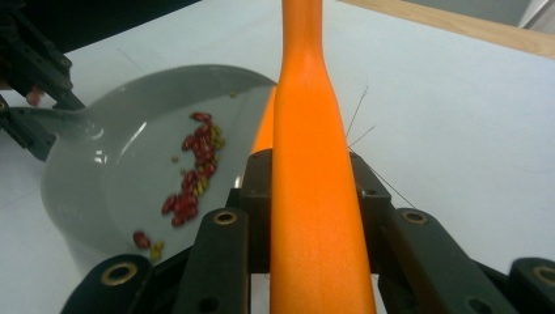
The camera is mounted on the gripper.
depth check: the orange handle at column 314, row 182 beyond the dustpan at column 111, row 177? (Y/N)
N
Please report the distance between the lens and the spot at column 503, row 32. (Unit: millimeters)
380 mm.
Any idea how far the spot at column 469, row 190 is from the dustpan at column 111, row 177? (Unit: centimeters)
It's about 27.0 cm.
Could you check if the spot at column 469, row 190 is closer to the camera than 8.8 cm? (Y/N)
N
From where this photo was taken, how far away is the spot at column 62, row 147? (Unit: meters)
Its depth is about 0.216 m.
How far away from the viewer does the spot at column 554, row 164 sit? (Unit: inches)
Roughly 8.0 in from the viewpoint.
